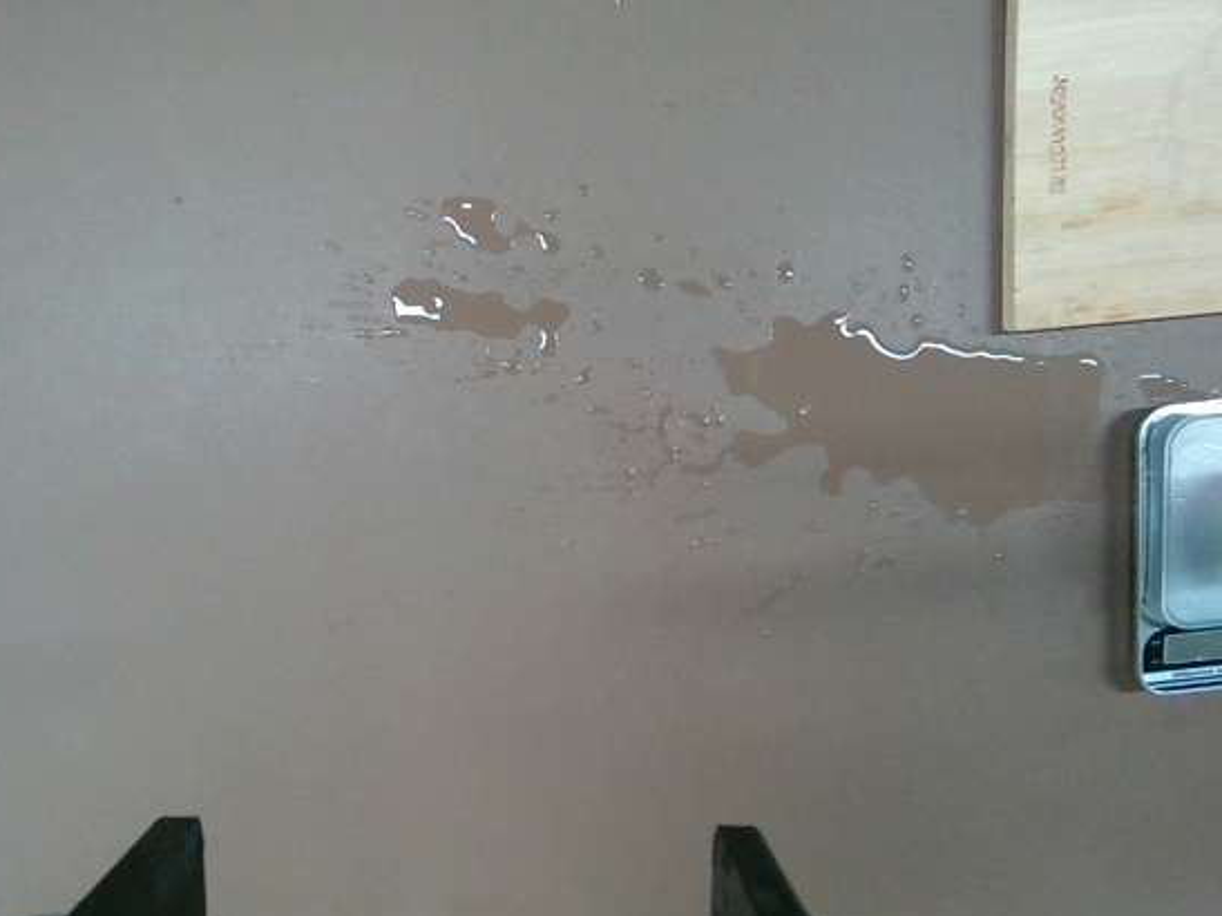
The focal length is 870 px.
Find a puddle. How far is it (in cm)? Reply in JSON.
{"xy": [986, 430], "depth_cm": 59.4}
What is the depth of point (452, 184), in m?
0.573
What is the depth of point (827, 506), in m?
0.608
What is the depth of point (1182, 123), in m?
0.543
